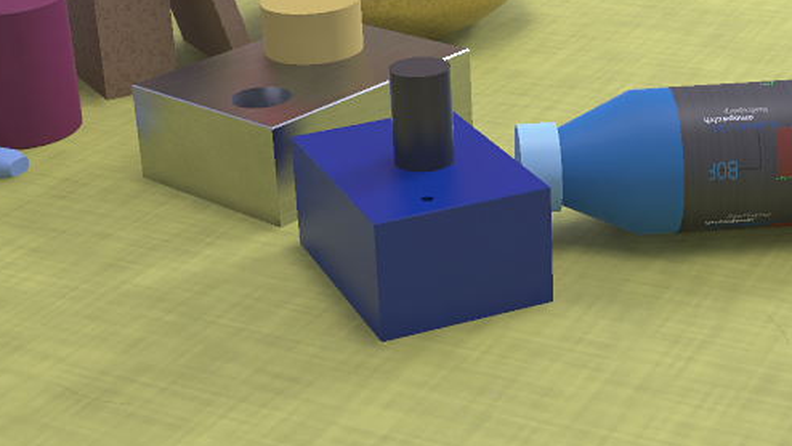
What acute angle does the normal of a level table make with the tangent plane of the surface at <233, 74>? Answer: 90 deg
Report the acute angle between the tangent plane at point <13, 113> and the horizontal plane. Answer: 90 deg
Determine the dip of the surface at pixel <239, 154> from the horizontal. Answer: 90 deg
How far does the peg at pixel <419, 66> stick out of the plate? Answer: 0.031 m
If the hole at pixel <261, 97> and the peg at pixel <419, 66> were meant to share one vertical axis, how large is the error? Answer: 0.093 m
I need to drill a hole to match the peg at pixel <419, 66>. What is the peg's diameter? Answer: 0.019 m
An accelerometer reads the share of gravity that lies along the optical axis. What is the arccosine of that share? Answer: 66 deg
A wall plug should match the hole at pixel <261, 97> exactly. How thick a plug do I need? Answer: 0.023 m
